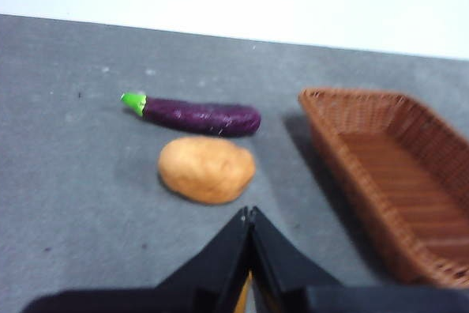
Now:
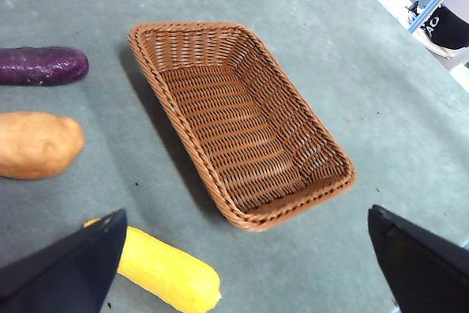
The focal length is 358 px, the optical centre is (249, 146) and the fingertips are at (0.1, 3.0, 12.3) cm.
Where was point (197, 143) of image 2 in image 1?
[371, 179]
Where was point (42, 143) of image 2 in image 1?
[221, 160]
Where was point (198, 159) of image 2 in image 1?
[372, 196]
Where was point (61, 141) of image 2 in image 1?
[237, 164]
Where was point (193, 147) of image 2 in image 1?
[366, 184]
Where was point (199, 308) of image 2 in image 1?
out of view
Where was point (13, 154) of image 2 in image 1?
[197, 166]
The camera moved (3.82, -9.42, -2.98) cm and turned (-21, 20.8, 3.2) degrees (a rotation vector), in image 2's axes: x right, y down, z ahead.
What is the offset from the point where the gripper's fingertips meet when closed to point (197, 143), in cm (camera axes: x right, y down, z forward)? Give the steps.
In image 1: (371, 179)
Lens distortion: small
With the camera's turn undone = (371, 179) rotated by (21, -20.8, -3.2) degrees = (235, 42)
Shift in y = 42 - 143 = -101 px
Pixels from centre = 42 - 146 = -104 px
Depth = (focal length × move down - pixels from centre × move ahead) / shift = (358 × (-9.42) - (-104) × (-2.98)) / (-101) = (-3372.36 - 309.92) / (-101) = -3682.28 / (-101) = 36.5 cm
Right of the camera = (x - centre x) × depth / focal length = (197 - 249) × 36.5 / 358 = -5.3 cm
Down from the camera = (y - centre y) × depth / focal length = (143 - 146) × 36.5 / 358 = -0.3 cm
Offset = (right, down, depth) - fingertips = (-5.3, -0.3, 36.5) - (0.1, 3.0, 12.3) = (-5.4, -3.3, 24.2) cm
Would the fingertips close on that exact spot? no
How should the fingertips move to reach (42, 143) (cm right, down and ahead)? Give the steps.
In image 1: (221, 160)
Lens distortion: small
With the camera's turn undone = (221, 160) rotated by (21, -20.8, -3.2) degrees = (69, 23)
Shift in y = 23 - 143 = -120 px
Pixels from centre = 23 - 146 = -123 px
Depth = (focal length × move down - pixels from centre × move ahead) / shift = (358 × (-9.42) - (-123) × (-2.98)) / (-120) = (-3372.36 - 366.54) / (-120) = -3738.9 / (-120) = 31.2 cm
Right of the camera ≈ -17.9 cm
Down from the camera ≈ -0.2 cm
Offset = (right, down, depth) - fingertips = (-17.9, -0.2, 31.2) - (0.1, 3.0, 12.3) = (-18.0, -3.2, 18.9) cm
Would the fingertips close on that exact spot? no
